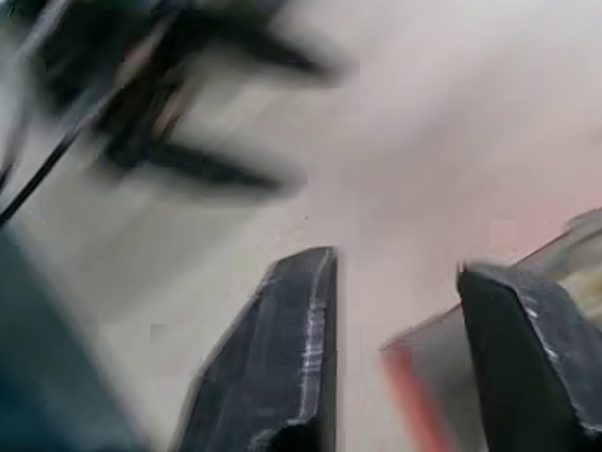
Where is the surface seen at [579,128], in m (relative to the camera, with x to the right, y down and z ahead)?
(0.128, -0.045, 0.289)

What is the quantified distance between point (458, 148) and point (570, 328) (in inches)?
9.87

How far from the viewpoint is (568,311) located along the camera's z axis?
0.08 m

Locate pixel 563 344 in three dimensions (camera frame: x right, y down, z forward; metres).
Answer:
(0.029, 0.013, 0.070)

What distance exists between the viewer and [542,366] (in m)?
0.07

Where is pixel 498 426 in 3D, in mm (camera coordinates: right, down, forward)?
(24, 25, 77)

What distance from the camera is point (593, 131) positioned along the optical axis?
0.937 ft

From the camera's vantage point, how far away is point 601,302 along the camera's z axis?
0.21 m

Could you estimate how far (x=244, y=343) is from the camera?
2.84 inches

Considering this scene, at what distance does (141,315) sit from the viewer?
0.35 meters

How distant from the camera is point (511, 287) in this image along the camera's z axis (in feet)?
0.26

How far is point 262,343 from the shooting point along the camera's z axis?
0.07 m

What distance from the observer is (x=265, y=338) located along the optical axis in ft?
0.24
